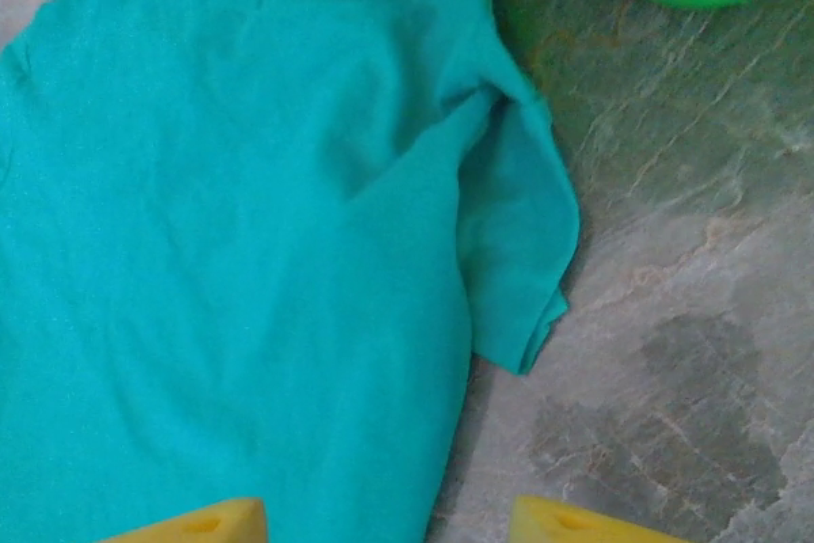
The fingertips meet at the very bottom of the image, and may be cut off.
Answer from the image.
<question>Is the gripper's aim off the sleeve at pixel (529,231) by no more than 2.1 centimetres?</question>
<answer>nope</answer>
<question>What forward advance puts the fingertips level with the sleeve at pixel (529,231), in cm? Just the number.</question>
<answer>10.3</answer>
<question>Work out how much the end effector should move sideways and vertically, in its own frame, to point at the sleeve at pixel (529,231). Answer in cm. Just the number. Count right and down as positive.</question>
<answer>4.8, -2.2</answer>
